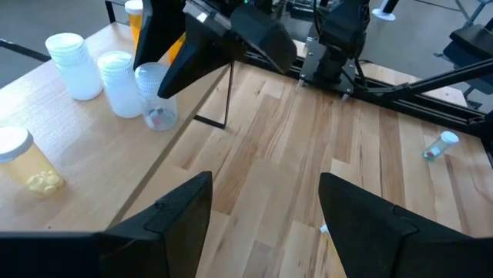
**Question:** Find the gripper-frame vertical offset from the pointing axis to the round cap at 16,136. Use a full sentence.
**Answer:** In the end effector frame, the vertical misalignment between the approach axis and the round cap at 16,136 is 3 mm up.

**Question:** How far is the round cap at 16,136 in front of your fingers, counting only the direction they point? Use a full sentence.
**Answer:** Ignoring sideways offset, the round cap at 16,136 is ahead of the fingertips along the tool axis by 56 mm.

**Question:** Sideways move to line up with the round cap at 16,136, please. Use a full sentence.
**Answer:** To line the gripper up with the round cap at 16,136, it needs to move 162 mm left.

